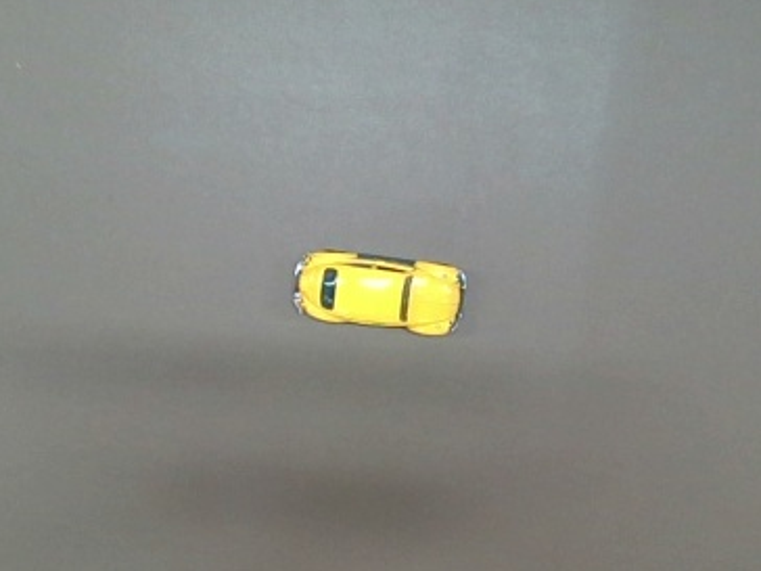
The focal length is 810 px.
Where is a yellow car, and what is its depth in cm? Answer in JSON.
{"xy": [343, 287], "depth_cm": 51.7}
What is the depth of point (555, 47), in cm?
52.0
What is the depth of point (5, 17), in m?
0.510
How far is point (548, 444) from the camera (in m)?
0.573
